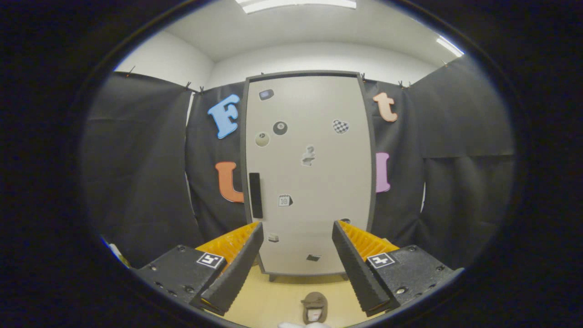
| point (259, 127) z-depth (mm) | 418 |
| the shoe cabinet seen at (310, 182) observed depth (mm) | 412 |
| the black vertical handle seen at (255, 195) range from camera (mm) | 416 |
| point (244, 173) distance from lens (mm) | 415 |
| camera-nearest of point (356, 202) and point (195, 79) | point (356, 202) |
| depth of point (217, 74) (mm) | 1056 |
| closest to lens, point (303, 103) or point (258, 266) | point (303, 103) |
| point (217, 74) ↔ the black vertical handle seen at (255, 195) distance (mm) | 1516 |
